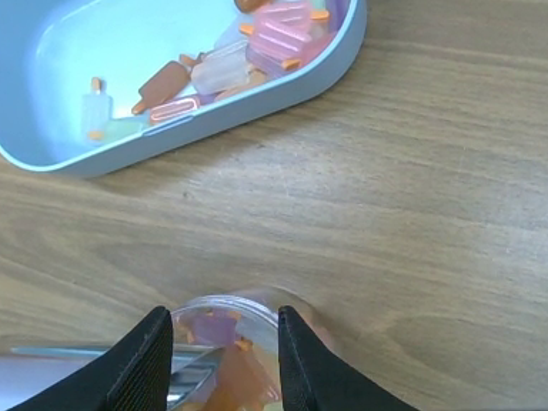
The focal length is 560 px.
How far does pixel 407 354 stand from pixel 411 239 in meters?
0.052

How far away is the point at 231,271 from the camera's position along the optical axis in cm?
27.8

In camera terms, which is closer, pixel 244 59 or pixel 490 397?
pixel 490 397

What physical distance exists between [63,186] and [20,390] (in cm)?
16.1

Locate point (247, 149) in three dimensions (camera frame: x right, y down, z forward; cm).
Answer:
(-1.3, -2.7, 28.0)

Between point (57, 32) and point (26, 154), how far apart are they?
7.8cm

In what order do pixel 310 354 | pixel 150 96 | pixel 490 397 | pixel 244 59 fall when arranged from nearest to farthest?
pixel 310 354 < pixel 490 397 < pixel 244 59 < pixel 150 96

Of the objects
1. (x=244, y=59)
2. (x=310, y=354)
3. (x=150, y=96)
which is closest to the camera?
(x=310, y=354)

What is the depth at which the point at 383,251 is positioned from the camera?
0.848 feet

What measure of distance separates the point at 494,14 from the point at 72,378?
234 millimetres

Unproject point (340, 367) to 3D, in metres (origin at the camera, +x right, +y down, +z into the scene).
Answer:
(0.012, 0.029, 0.099)

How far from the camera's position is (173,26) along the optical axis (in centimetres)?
29.0

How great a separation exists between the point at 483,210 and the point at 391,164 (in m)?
0.044

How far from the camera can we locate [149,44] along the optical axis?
293mm

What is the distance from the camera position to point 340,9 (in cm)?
25.1

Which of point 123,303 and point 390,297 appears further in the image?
point 123,303

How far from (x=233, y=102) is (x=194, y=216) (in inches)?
2.83

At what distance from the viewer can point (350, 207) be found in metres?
0.264

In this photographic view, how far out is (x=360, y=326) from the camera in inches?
10.18

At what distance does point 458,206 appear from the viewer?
0.823ft

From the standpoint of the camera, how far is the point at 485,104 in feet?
0.823

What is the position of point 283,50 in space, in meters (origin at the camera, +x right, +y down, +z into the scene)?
(0.004, -0.067, 0.251)

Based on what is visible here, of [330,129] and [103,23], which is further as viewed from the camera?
[103,23]
